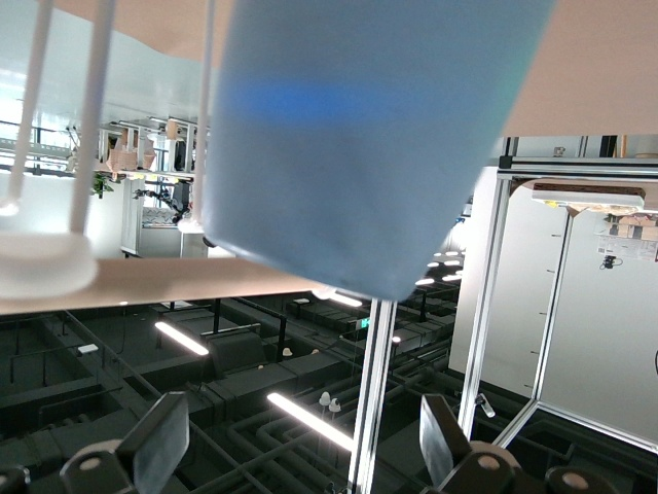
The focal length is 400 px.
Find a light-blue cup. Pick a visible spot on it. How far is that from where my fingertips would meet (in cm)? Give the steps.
Where the fingertips would meet: pixel (307, 402), depth: about 16.4 cm
Light-blue cup: pixel (370, 135), depth: about 9.5 cm
Forward = object depth - fingertip depth = 9.5 - 16.4 = -6.9 cm
Right of the fingertips: about 1.9 cm
Down from the fingertips: about -9.0 cm
Straight-line distance = sqrt(forward^2 + right^2 + down^2) = sqrt((-6.9)^2 + 1.9^2 + (-9.0)^2) = 11.5 cm
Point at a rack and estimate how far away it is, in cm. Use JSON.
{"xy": [90, 124], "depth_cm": 9.6}
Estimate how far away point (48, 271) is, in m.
0.10
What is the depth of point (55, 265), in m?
0.10
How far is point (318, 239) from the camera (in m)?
0.10
